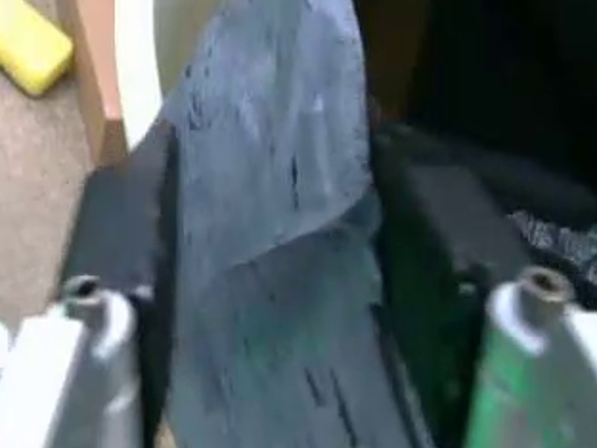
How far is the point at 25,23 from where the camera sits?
2.019 ft

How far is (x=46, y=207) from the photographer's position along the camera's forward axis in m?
0.550

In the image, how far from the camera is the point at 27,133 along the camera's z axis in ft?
1.910

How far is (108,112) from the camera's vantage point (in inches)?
22.61

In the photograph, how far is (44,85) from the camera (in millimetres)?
611

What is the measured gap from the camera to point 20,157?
56.4 cm

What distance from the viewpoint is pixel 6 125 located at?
57.5 centimetres

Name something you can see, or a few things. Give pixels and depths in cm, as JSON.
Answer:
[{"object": "yellow sponge", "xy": [18, 39], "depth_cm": 60.2}]
